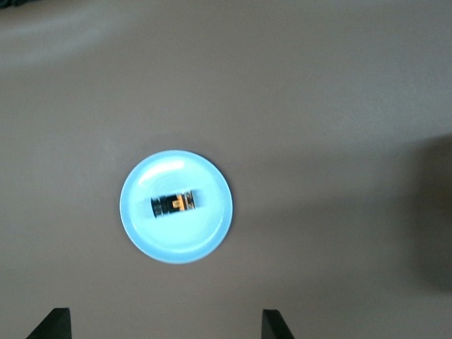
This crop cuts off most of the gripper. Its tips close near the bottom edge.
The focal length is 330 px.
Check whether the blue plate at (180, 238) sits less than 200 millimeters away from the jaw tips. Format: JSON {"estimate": false}
